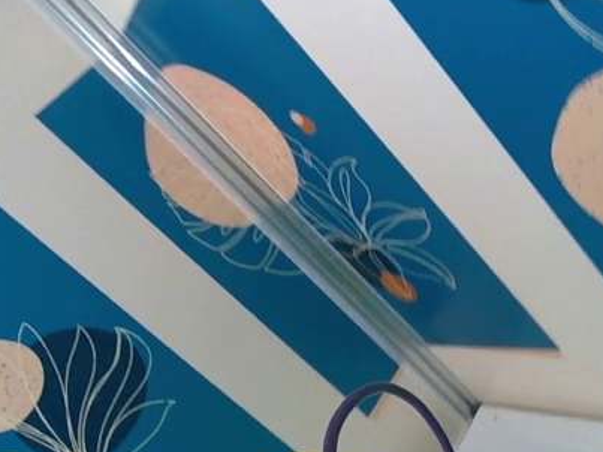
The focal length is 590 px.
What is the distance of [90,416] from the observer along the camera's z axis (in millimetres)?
699

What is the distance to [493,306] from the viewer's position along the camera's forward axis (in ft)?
2.31

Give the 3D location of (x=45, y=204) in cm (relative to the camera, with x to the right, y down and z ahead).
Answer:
(-30.5, -2.5, 71.9)

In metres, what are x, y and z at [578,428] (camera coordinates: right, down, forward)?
(0.364, 0.266, 0.735)

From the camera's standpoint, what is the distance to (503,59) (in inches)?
17.57

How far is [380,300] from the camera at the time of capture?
876 mm

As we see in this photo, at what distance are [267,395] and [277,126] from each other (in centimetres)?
36.6

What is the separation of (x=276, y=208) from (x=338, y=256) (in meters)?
0.12

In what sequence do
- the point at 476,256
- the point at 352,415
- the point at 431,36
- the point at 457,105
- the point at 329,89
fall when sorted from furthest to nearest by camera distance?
the point at 352,415
the point at 476,256
the point at 329,89
the point at 457,105
the point at 431,36

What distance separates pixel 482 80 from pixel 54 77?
527 millimetres

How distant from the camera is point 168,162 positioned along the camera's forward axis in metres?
0.80

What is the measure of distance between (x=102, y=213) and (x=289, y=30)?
0.34m

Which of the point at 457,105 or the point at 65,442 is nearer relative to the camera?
the point at 457,105

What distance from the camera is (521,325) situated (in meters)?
0.70

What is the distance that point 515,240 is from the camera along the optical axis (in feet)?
1.93

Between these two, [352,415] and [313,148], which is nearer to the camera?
[313,148]

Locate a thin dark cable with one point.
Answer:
(388, 389)

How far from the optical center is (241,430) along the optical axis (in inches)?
30.69
